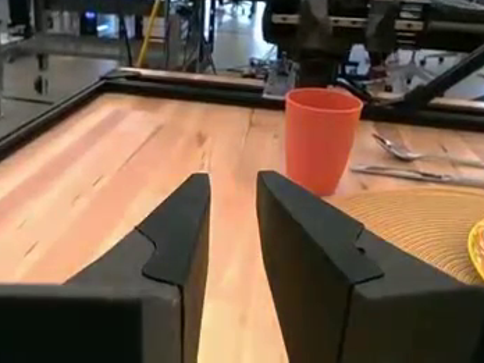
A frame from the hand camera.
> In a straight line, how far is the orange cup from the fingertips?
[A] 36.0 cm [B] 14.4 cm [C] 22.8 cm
[A]
